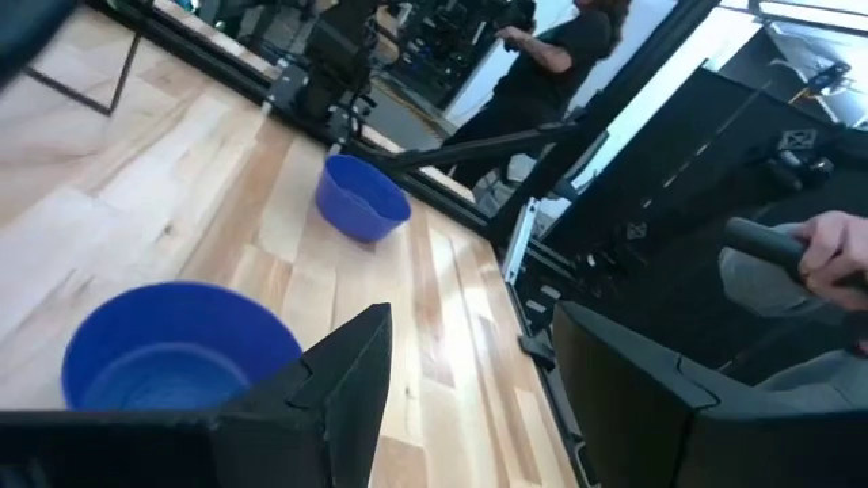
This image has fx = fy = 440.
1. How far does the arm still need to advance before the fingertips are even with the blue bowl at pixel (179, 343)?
Counting only the direction the gripper points, the blue bowl at pixel (179, 343) is ahead of the jaw tips by 14.0 centimetres.
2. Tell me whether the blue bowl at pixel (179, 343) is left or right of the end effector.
The lateral correction needed for the blue bowl at pixel (179, 343) is to the left.
